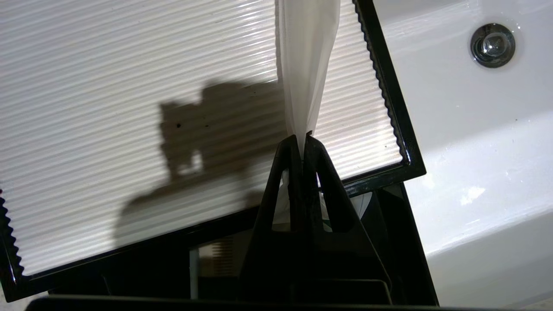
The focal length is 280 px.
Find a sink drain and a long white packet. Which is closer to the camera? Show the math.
Sink drain: pixel (492, 40), depth ≈ 35.7 cm
Long white packet: pixel (308, 16), depth ≈ 14.1 cm
Comparison: 14.1 < 35.7
Closer to the camera: long white packet
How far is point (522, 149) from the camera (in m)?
0.347
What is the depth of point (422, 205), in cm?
33.8
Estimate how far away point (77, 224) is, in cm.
14.0
